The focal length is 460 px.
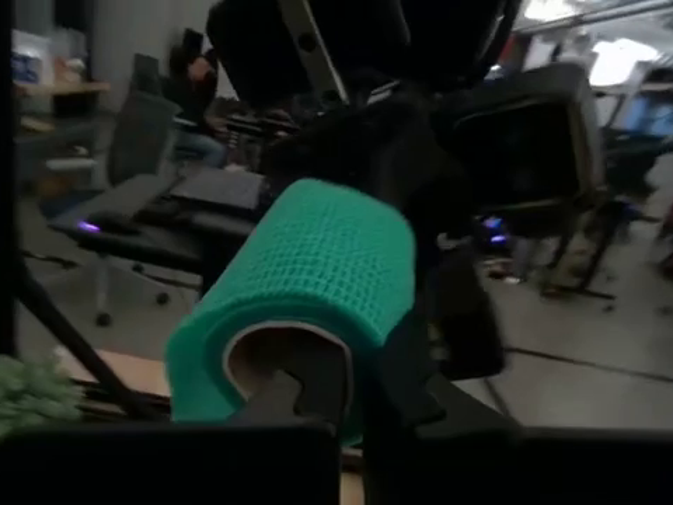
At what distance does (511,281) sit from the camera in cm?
415.1

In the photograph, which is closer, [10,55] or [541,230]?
[541,230]

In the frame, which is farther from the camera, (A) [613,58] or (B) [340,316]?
(A) [613,58]

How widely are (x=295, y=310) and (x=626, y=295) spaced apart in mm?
5202

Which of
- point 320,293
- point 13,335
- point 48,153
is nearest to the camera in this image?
point 320,293

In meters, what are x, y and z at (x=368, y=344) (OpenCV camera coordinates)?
(0.006, 0.018, 0.087)

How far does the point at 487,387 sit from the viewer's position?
2.527 m

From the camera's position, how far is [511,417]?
2337 mm

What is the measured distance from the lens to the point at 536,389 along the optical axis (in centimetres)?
263.0

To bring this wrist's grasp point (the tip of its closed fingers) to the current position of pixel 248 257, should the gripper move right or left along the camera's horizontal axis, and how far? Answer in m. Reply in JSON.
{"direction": "left", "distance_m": 0.021}

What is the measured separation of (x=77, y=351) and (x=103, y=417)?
0.384ft

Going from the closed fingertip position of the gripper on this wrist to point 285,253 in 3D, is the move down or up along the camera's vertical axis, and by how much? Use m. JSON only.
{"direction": "up", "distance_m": 0.019}

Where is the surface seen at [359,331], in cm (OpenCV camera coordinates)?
(0.4, 1.6, 9.0)

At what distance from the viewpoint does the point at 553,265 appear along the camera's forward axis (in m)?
4.142

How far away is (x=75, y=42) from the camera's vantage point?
263.8 cm

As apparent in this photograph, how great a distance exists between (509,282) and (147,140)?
10.574 ft

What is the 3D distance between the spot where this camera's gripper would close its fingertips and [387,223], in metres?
0.032

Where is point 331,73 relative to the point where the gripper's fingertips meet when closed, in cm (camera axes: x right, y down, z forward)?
(-0.3, -8.4, 5.6)

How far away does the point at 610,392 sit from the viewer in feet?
9.213

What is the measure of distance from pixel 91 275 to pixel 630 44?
4751 mm

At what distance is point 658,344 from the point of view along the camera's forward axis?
3.639 m

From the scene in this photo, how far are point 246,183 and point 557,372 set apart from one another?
244.8 cm

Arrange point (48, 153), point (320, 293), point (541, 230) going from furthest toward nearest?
1. point (48, 153)
2. point (541, 230)
3. point (320, 293)

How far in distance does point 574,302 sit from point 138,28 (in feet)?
15.123

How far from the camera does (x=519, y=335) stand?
319.9 cm

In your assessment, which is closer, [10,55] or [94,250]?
[10,55]

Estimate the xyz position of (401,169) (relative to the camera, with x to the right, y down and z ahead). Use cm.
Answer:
(2.1, -2.7, 15.2)
